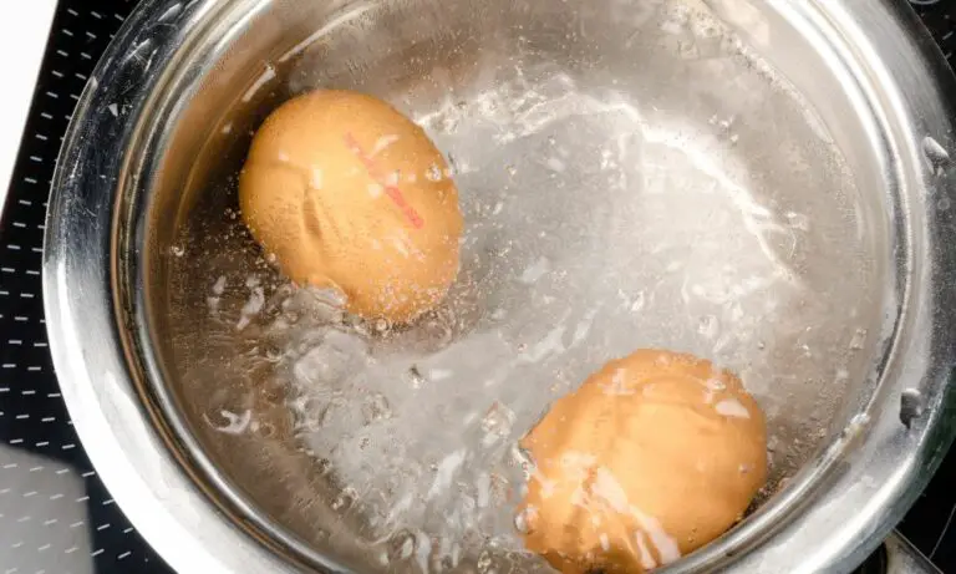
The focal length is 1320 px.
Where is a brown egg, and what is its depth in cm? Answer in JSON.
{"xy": [354, 202], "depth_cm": 28.4}
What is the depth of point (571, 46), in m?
0.33
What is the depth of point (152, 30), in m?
0.28
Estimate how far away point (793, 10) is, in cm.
28.2
